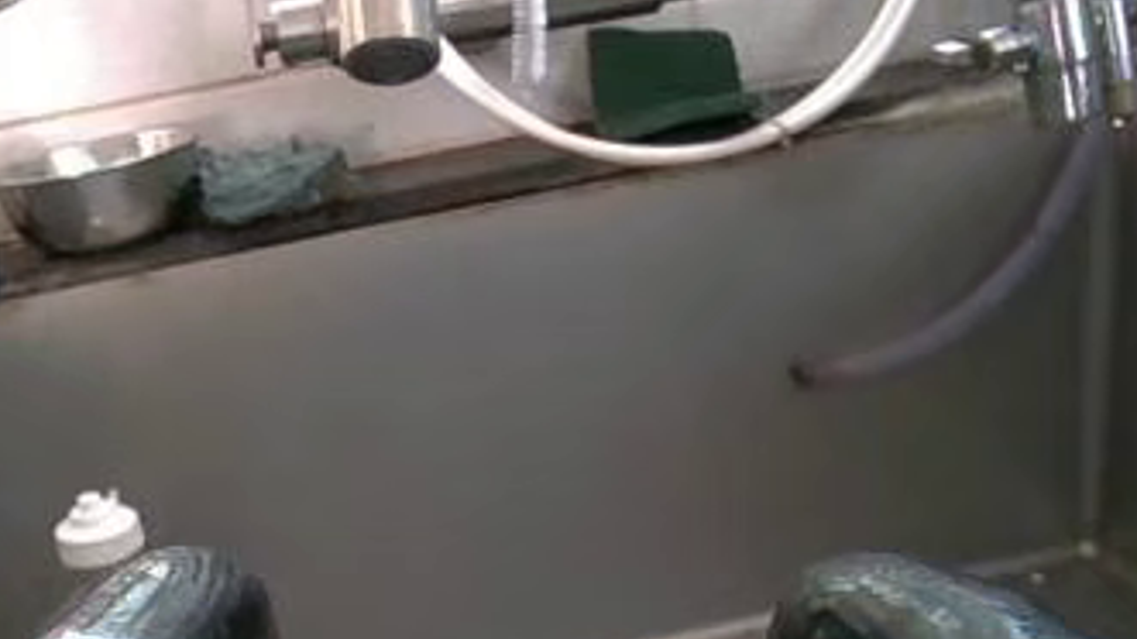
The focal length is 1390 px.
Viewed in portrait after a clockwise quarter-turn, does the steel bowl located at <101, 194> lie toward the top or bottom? top
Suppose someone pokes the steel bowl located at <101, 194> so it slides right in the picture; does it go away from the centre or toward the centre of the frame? toward the centre
